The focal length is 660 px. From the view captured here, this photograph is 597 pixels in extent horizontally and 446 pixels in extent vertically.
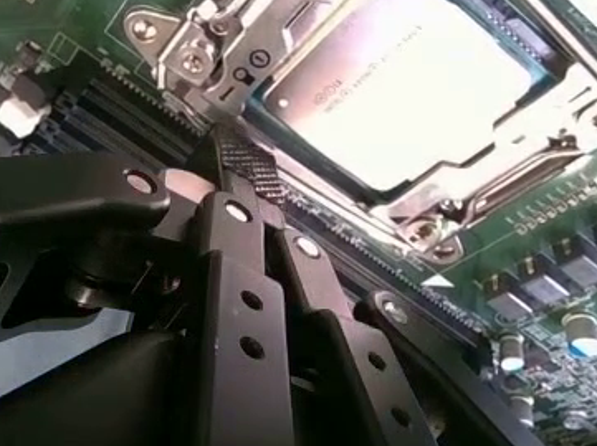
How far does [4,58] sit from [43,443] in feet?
0.386

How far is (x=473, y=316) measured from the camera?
0.634ft

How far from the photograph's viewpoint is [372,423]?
82 mm

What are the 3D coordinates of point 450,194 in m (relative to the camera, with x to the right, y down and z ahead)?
(0.034, -0.007, 0.155)

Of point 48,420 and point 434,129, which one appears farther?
point 434,129

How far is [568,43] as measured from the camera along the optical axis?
128 mm

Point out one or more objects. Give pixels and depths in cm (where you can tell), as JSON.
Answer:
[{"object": "screw", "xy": [189, 61], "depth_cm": 14.0}, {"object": "thin wire lever", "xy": [563, 35]}]

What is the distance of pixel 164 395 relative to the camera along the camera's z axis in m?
0.078

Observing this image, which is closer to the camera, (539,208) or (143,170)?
(143,170)

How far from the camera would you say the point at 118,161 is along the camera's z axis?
0.363ft

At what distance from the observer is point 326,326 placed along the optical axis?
0.101m

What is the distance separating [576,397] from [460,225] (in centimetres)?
8.6

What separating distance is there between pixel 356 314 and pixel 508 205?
0.061 metres

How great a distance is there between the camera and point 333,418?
0.088 m

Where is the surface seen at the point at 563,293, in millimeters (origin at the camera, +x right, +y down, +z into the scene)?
(64, 17, 171)

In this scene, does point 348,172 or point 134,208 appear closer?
point 134,208

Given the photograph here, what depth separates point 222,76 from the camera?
13.9cm

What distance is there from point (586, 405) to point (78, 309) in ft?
0.561
